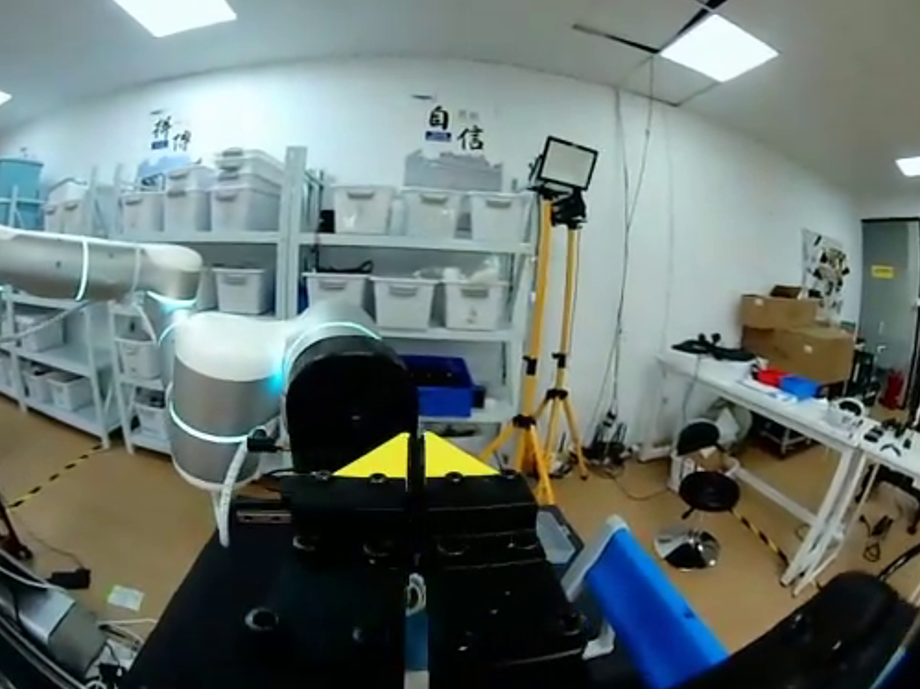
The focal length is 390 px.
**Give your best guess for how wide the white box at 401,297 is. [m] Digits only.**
0.24

